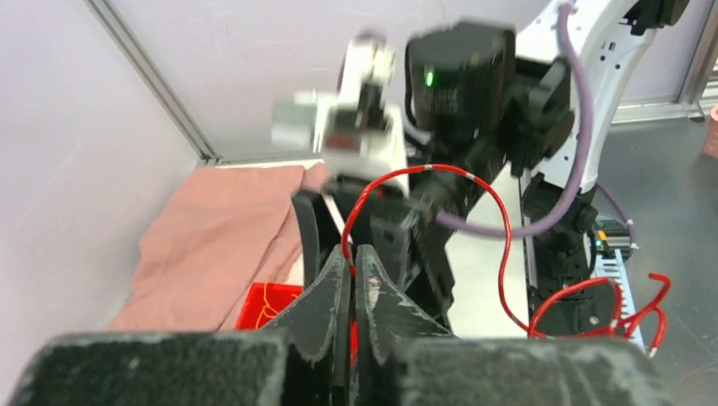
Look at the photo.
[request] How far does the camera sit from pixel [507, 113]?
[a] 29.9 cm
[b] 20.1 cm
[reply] a
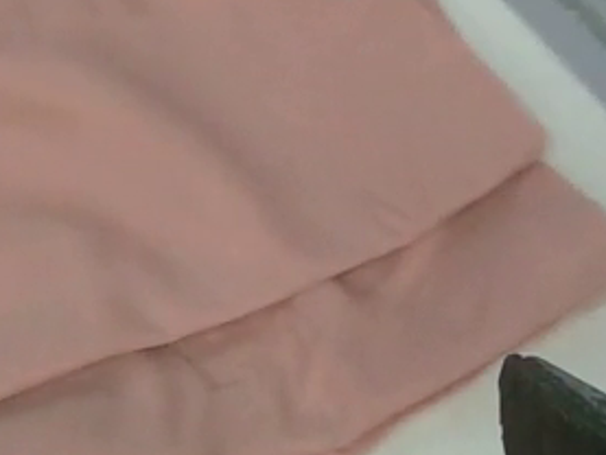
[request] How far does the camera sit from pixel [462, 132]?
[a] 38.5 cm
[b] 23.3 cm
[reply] a
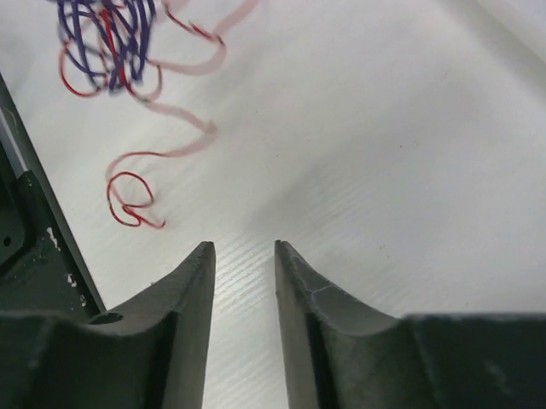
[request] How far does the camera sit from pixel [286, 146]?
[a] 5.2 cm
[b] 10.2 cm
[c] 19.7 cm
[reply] c
